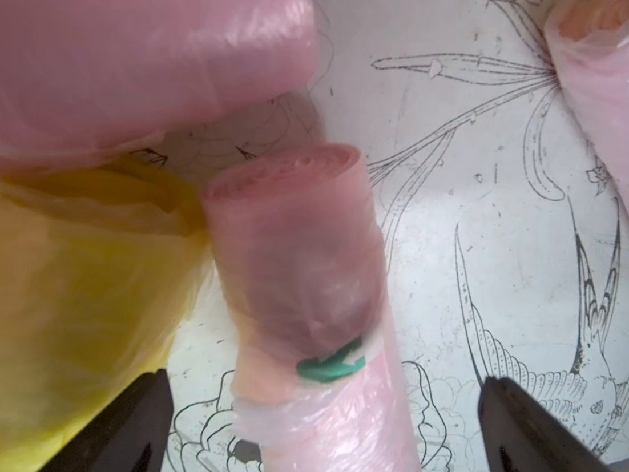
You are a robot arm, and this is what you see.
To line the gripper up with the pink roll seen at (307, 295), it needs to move 0.006 m to the left.
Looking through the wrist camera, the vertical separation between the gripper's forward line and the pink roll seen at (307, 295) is 0.016 m up.
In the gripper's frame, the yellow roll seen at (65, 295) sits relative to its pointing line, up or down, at 0.027 m up.
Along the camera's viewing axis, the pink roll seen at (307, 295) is 0.103 m out.
